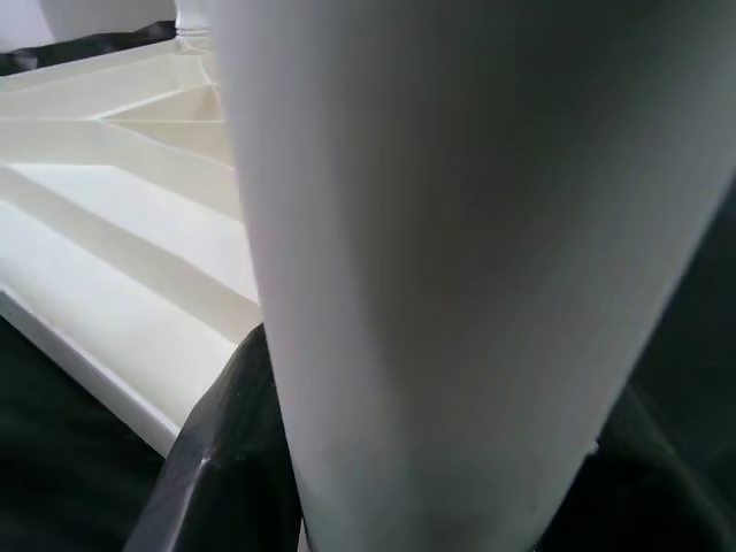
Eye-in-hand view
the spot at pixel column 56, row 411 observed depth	173 millimeters
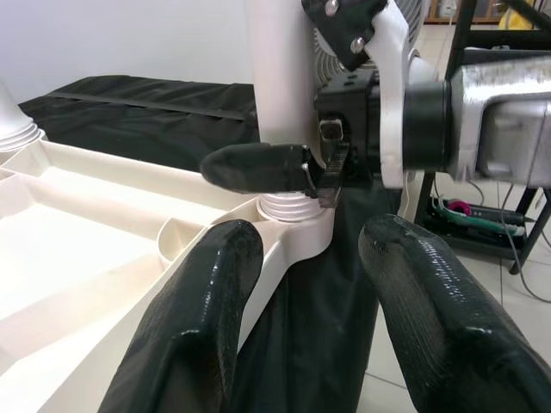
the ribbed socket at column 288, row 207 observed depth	230 millimeters
